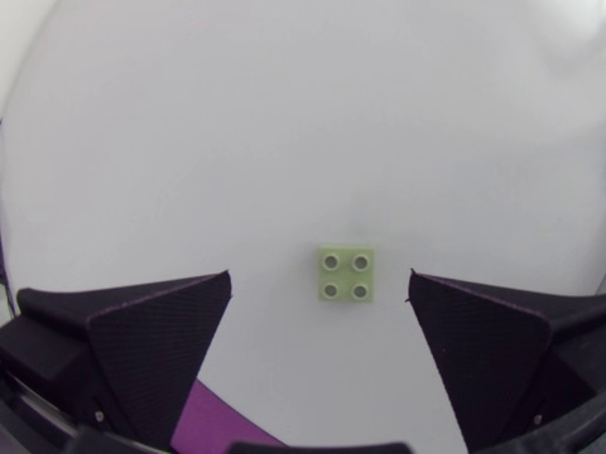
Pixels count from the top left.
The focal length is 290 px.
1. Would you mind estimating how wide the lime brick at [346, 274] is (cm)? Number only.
3.0
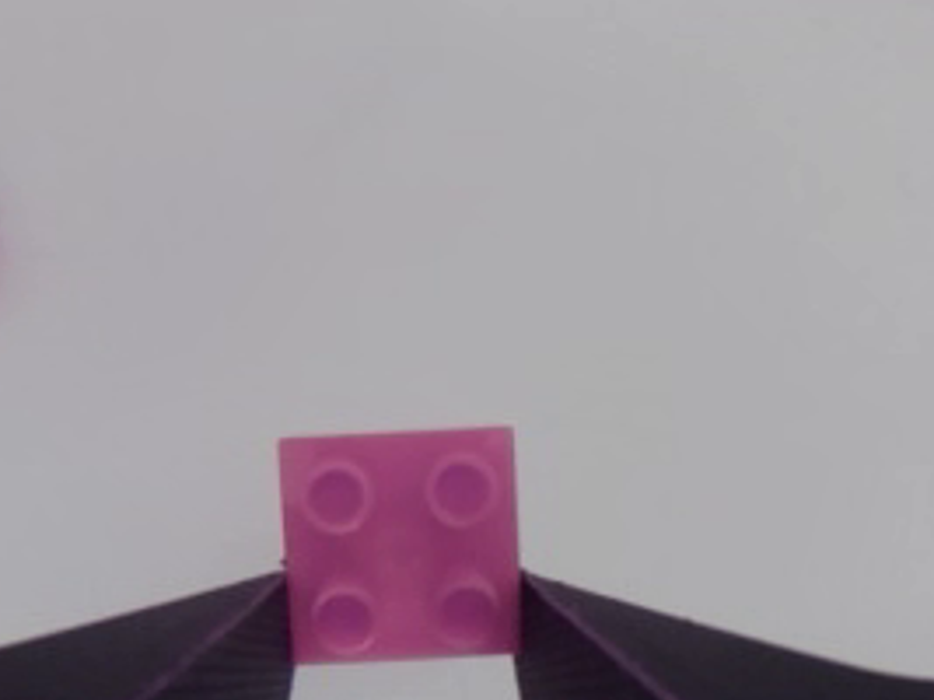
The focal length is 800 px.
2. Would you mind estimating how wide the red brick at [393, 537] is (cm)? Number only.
2.9
